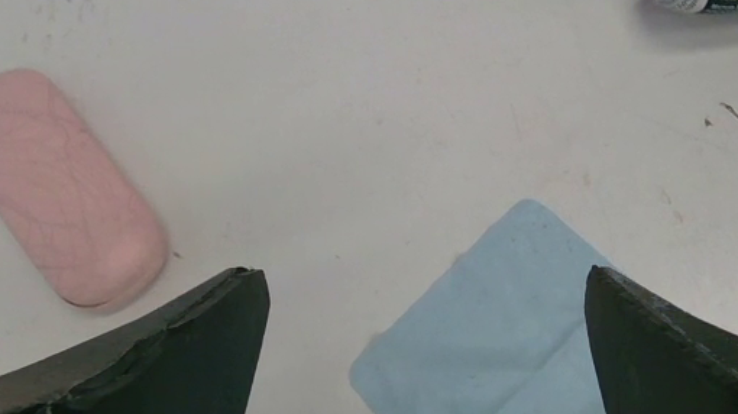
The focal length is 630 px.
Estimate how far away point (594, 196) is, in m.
0.34
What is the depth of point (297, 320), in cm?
33.0
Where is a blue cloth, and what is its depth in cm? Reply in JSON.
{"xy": [476, 382], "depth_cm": 31.2}
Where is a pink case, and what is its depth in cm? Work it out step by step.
Location: (80, 220)
Edge pixels: (9, 227), (104, 152)
Size in pixels = sqrt((104 - 9)^2 + (227 - 152)^2) = 121 px
Physical size: about 6.0 cm
Distance from the camera = focal length * physical size / size in pixels = 630 * 6.0 / 121 = 31.2 cm
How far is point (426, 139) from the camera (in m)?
0.36
